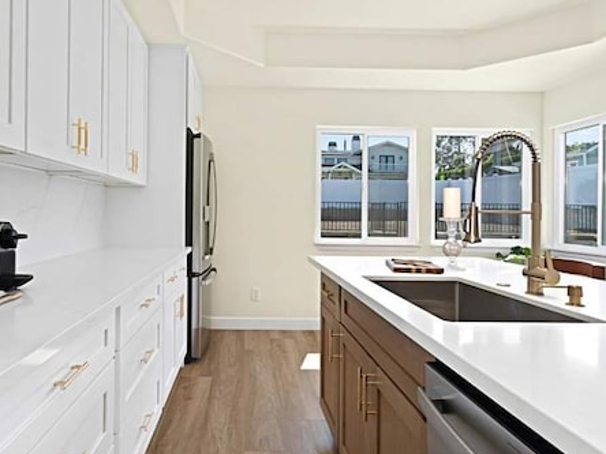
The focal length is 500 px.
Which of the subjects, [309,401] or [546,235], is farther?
[546,235]

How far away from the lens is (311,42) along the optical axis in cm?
467

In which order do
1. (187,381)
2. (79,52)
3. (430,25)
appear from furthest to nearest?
(430,25), (187,381), (79,52)

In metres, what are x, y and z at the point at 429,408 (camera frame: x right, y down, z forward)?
(0.27, 0.39, 1.13)

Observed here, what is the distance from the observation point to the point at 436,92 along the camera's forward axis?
5548 mm

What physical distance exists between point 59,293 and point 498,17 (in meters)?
4.23

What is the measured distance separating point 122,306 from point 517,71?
4417 mm

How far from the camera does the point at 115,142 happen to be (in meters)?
2.69

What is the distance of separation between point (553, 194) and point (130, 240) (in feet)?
14.6

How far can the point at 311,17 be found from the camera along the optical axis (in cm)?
424

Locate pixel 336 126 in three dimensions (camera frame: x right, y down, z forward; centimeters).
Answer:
(34, -108, 541)

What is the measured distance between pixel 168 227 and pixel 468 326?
279 cm

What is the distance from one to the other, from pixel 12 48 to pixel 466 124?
4.94m

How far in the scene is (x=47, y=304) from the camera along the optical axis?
1.41 meters

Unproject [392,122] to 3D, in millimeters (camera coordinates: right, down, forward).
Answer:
(942, -1127, 5512)

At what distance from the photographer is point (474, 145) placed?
5.75 metres

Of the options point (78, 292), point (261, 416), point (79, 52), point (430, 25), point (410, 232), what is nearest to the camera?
point (78, 292)

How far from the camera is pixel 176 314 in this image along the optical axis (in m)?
3.25

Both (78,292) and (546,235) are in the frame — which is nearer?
(78,292)

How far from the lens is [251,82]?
5.00 meters

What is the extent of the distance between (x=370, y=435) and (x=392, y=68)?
374 centimetres

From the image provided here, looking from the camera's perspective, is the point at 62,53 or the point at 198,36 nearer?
the point at 62,53

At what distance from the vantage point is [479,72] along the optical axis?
485 centimetres
